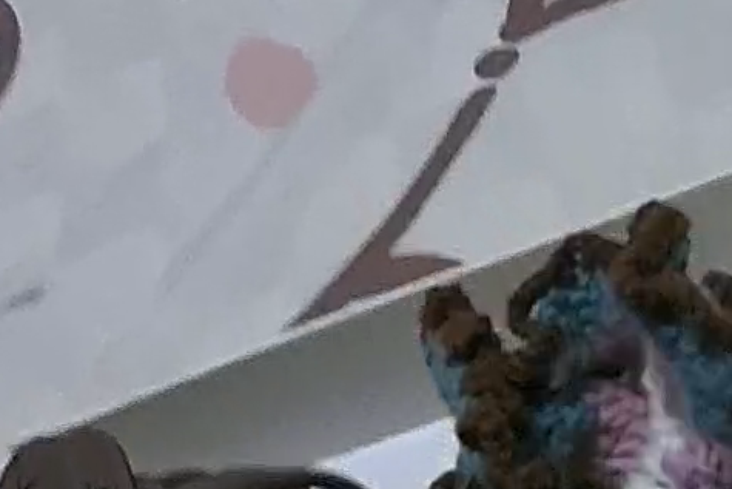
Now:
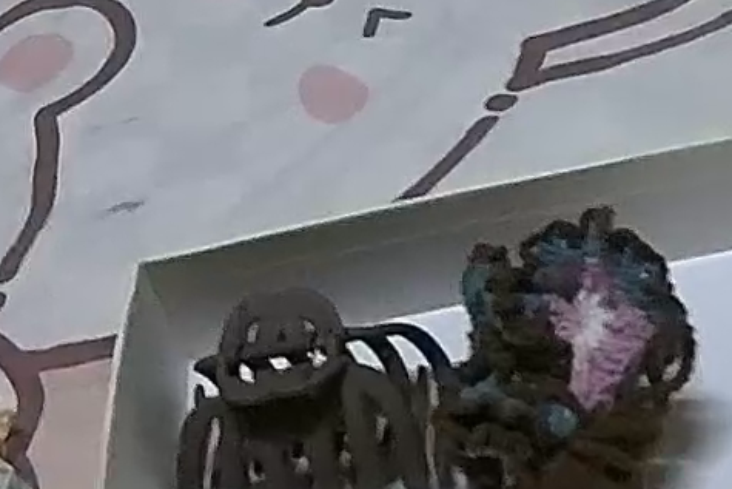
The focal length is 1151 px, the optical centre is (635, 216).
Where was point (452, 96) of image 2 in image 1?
[430, 62]
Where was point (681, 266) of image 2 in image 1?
out of view
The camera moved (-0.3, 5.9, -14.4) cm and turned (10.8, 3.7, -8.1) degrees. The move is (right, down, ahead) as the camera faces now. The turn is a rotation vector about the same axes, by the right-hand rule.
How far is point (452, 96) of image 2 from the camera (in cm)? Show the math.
Match in image 1: (430, 62)
Lens distortion: small
With the camera's turn undone = (430, 62) rotated by (-10.8, -3.7, 8.1) degrees = (363, 246)
Parallax in y = 246 - 96 = 150 px
Pixels from centre = 246 - 216 = 30 px
Depth = (focal length * move down - pixels from centre * move ahead) / parallax = (1151 * 5.9 - 30 * (-14.4)) / 150 = (6790.9 - (-432)) / 150 = 7222.9 / 150 = 48.2 cm
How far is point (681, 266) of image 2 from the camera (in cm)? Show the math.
Match in image 1: out of view, so can't triangulate
Depth ≈ 40.9 cm
